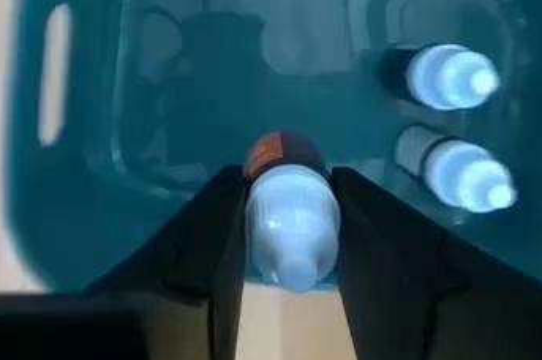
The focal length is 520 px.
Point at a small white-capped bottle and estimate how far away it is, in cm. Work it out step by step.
Location: (468, 177)
Edge pixels: (445, 204), (466, 142)
Apparent size = √((466 − 445)² + (204 − 142)²) = 65 px
True size ≈ 1.8 cm
Distance = focal length × true size / apparent size = 520 × 1.8 / 65 = 14.4 cm
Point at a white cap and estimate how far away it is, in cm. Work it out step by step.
Location: (454, 81)
Edge pixels: (406, 77), (498, 77)
Apparent size = 498 − 406 = 92 px
True size ≈ 2.2 cm
Distance = focal length × true size / apparent size = 520 × 2.2 / 92 = 12.4 cm
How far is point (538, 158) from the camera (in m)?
0.161
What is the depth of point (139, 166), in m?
0.167
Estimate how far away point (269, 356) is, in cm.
18.1
